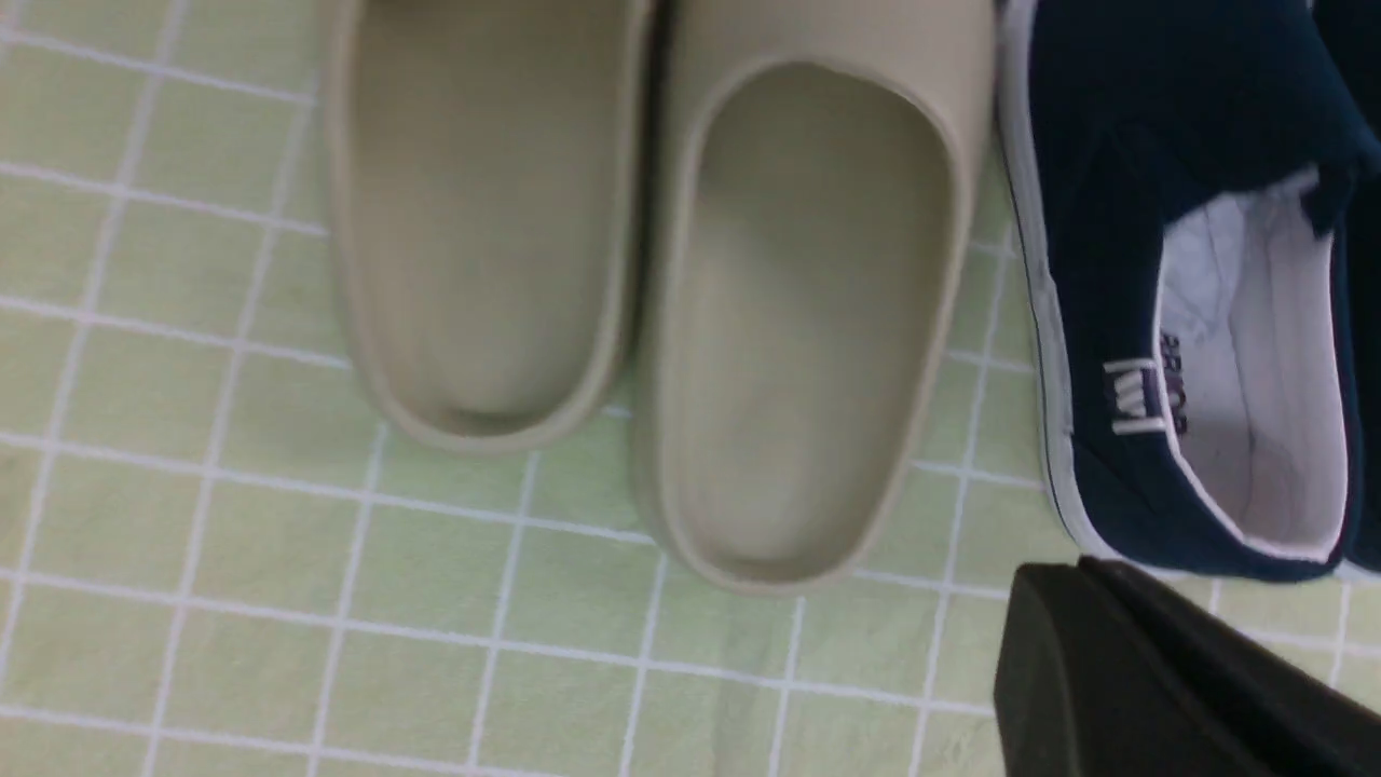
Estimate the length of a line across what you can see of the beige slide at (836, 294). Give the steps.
True size ≈ 9.4 cm
Opposite edges: (651, 280), (952, 303)
Size in pixels = sqrt((952 - 651)^2 + (303 - 280)^2) = 302 px
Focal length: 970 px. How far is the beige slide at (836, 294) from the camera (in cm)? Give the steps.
Depth = focal length * true size / size in pixels = 970 * 9.4 / 302 = 30.2 cm
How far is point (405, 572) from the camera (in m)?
0.30
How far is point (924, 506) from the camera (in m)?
0.32
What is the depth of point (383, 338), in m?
0.29
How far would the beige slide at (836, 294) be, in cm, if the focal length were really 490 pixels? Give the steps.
Depth = focal length * true size / size in pixels = 490 * 9.4 / 302 = 15.3 cm
